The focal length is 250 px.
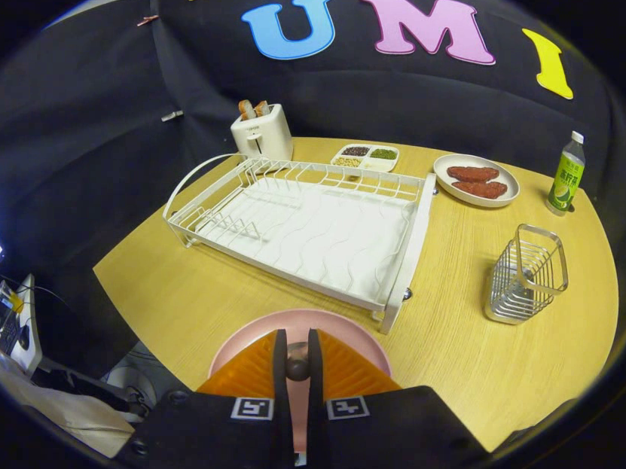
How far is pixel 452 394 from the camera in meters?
0.176

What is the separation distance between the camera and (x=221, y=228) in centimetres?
46.0

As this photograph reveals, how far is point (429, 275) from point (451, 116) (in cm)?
57.0

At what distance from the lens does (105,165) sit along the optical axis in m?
0.638

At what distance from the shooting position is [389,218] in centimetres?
39.5

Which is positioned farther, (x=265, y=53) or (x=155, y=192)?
(x=155, y=192)

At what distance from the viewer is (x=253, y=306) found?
1.049 feet

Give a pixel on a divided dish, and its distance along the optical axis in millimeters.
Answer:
[365, 156], 577 millimeters

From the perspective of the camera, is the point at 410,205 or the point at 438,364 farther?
the point at 410,205

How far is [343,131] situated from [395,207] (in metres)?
0.481

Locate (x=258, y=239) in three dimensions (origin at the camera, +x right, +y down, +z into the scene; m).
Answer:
(-0.094, 0.010, 0.415)

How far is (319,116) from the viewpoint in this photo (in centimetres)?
74.2

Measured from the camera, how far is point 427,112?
1.904 ft

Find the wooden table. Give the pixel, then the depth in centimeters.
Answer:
(452, 345), 22.4 centimeters

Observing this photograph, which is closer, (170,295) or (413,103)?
(170,295)

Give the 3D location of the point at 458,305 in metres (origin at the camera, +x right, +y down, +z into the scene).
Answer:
(0.187, 0.103, 0.264)

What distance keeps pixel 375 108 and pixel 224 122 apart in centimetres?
61.2

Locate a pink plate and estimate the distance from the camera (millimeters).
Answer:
(261,328), 255 millimeters

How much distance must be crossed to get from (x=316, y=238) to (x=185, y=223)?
0.305m

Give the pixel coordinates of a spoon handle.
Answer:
(297, 366)

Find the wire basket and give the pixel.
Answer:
(525, 274)

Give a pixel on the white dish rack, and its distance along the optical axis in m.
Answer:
(301,229), 0.416 m

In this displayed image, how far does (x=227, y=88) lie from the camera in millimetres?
762
